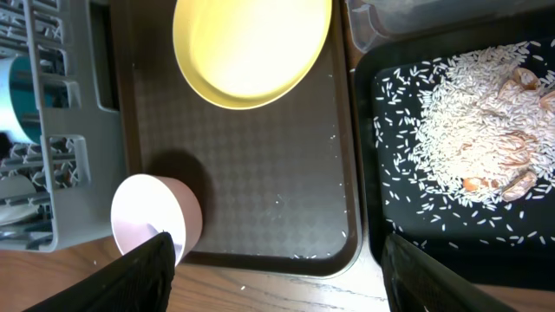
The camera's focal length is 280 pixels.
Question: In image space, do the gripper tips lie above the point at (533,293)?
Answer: Yes.

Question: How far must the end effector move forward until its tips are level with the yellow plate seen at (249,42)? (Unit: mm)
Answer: 256 millimetres along the approach axis.

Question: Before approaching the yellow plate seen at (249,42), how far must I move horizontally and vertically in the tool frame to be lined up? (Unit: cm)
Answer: It's 2.9 centimetres to the left and 5.6 centimetres up.

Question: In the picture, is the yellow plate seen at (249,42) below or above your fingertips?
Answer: In the picture, the yellow plate seen at (249,42) is above the fingertips.

